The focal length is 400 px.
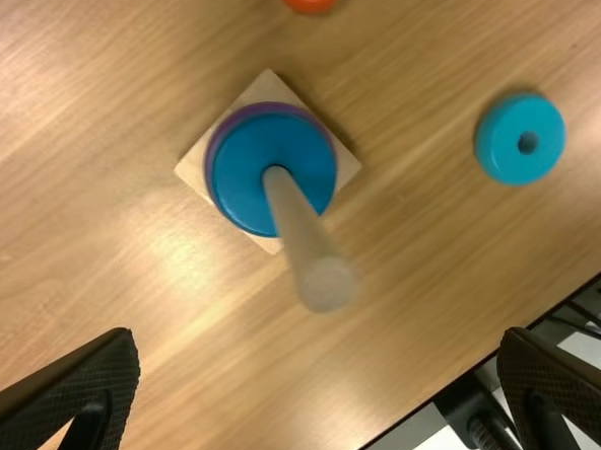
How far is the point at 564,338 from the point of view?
0.35m

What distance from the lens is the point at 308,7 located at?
226 millimetres

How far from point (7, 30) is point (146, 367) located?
22.9cm

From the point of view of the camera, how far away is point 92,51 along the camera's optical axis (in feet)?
0.76

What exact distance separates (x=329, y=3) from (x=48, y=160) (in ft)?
0.63

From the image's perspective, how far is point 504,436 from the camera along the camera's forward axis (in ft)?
1.06

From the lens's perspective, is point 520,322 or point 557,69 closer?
point 557,69

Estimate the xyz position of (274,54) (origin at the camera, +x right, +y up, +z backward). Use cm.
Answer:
(-1.6, 10.6, -24.4)

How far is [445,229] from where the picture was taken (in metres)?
0.30

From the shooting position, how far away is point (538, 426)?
69 millimetres

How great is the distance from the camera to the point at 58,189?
0.818 ft

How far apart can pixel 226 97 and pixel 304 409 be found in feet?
0.81

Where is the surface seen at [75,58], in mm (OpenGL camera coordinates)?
(-130, 97, -230)

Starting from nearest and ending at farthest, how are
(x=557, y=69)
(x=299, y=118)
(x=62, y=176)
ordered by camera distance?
1. (x=299, y=118)
2. (x=62, y=176)
3. (x=557, y=69)

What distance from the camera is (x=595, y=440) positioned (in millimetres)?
58

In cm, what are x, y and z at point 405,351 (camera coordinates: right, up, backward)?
(8.6, -10.3, -32.2)

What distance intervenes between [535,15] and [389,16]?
4.10 inches

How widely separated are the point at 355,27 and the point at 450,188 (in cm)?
12.9

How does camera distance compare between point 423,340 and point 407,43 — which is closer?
point 407,43

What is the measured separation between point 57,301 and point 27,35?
0.17 m

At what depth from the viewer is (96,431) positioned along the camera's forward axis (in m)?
0.07

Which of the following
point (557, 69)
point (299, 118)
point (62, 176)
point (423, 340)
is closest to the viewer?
point (299, 118)
